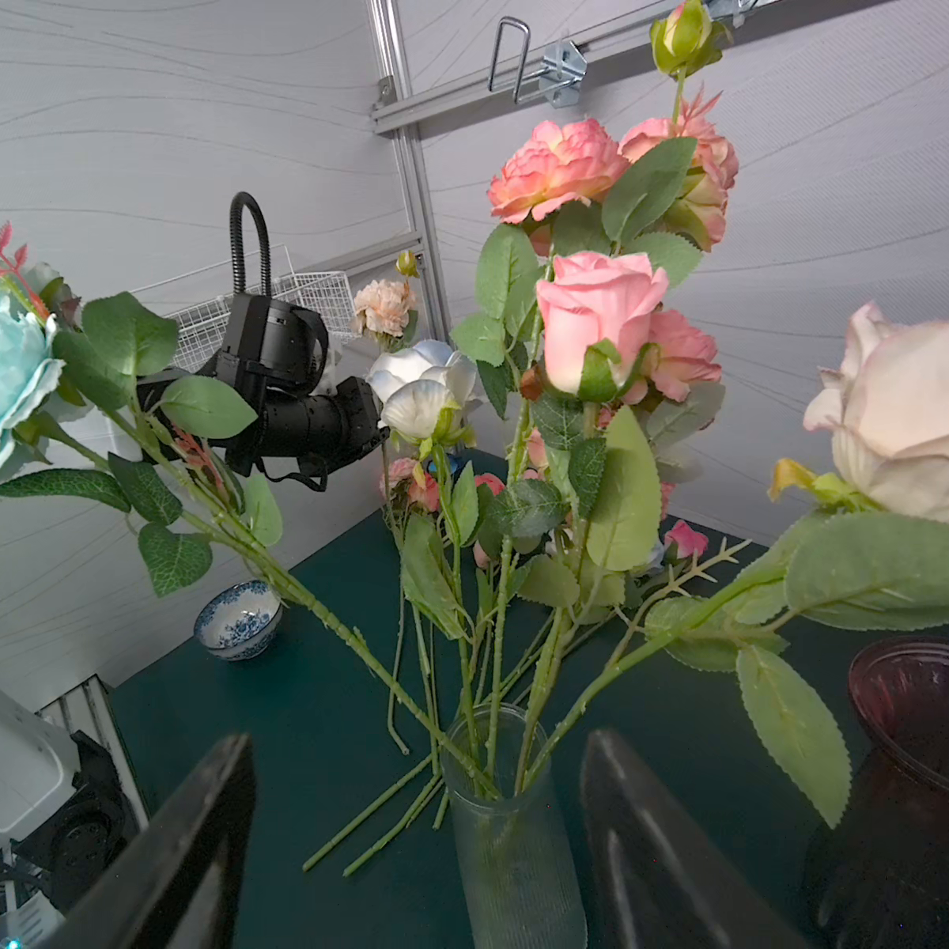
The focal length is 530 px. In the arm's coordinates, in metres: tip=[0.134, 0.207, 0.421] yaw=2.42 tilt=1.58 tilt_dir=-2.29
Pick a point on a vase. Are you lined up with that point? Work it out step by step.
Vase: at (516, 830)
Going straight down, the gripper lands: below the picture
Gap right in the picture ≈ 0.017 m
Gap up in the picture ≈ 0.128 m
Picture right, in the arm's axes = (cos(yaw), sin(yaw)) = (cos(2.42), sin(2.42)) = (-0.751, 0.661)
Picture up, in the arm's axes = (-sin(yaw), cos(yaw)) = (-0.661, -0.751)
Move = gap right × picture right + gap up × picture up = 0.017 × (-0.751, 0.661) + 0.128 × (-0.661, -0.751) = (-0.097, -0.085) m
Target = tip + move = (0.134, 0.207) + (-0.097, -0.085) = (0.037, 0.122) m
Distance to move = √((-0.097)² + (-0.085)²) = 0.129 m
Lined up (within 0.02 m)? 0.129 ≥ 0.02, so no
